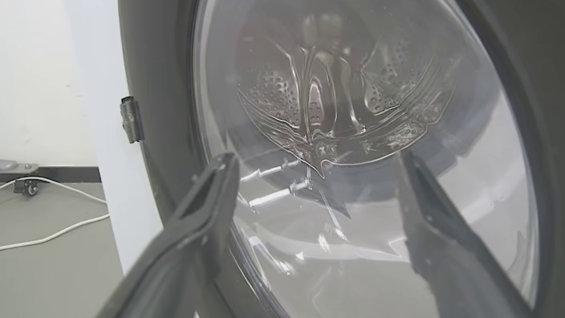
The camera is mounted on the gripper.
How far does the camera sit from the surface at (1,244)? Report lengths in cm. Number only. 97.2
The surface at (21,93) from the surface at (42,67), distance? Report lengths in cm. Number only. 10.3
Tell me the distance between the camera and the surface at (21,93). Report lengths in cm. Number only. 107.3
How much distance separates the camera from the surface at (66,111)? Report lengths in cm. Number only. 109.4
